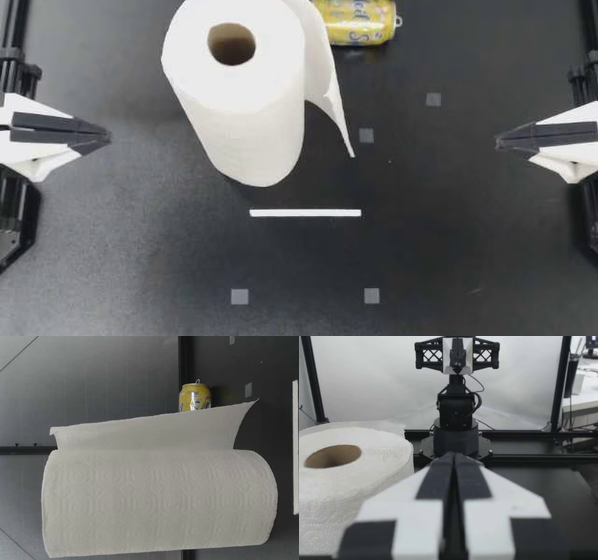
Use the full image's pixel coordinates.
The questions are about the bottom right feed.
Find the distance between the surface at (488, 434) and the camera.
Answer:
Roughly 83.6 cm from the viewpoint.
